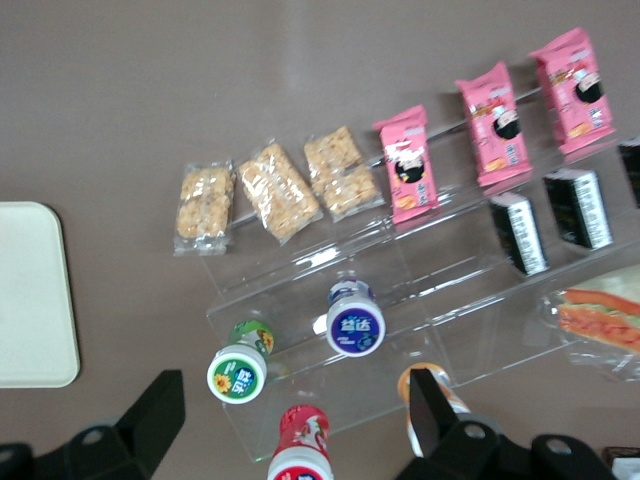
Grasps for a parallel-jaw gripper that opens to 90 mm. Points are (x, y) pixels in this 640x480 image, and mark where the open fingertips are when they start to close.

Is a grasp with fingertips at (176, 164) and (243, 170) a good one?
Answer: No

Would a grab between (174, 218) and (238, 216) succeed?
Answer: Yes

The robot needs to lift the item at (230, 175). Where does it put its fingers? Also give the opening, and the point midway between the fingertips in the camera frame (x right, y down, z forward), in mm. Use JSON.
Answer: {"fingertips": [[173, 206], [241, 208]], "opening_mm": 86, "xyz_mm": [-148, -42, 487]}

